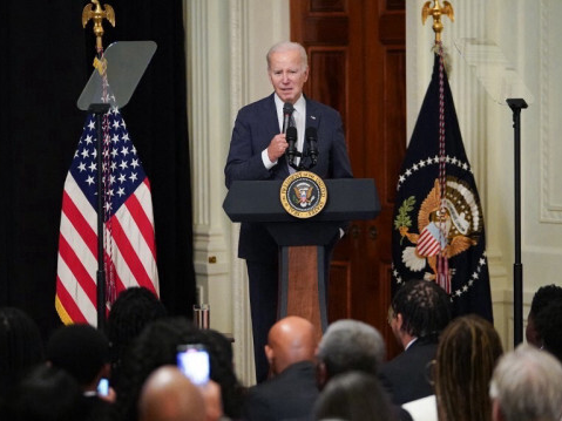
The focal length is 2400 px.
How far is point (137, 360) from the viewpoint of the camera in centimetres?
627

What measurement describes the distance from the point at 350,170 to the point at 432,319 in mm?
2374

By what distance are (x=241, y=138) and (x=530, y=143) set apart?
2772 mm

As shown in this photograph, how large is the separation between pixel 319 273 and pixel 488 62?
3207 mm

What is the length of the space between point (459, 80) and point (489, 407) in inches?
272

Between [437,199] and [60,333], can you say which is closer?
[60,333]

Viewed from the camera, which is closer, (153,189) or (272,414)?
(272,414)

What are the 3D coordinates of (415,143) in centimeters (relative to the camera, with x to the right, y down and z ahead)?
(73, -36, 1303)

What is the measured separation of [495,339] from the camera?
23.0 ft

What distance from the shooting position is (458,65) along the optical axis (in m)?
13.5

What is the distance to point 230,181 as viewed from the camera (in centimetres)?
1080

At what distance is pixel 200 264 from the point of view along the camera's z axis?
14939 millimetres

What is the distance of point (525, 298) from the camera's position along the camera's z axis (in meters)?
13.4

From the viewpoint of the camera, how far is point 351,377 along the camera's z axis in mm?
5145

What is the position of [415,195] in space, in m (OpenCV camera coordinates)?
(0.73, -0.08, 12.97)

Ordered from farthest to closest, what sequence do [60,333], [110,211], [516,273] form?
[110,211]
[516,273]
[60,333]

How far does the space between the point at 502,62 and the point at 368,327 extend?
6.31 m

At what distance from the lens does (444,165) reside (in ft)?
42.3

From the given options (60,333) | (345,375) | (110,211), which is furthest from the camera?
(110,211)

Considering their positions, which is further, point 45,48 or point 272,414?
point 45,48

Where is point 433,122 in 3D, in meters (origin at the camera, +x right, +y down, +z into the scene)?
(0.82, -0.47, 12.96)

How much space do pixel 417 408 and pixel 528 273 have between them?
20.4 ft

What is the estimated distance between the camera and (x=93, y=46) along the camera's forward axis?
14.2 m
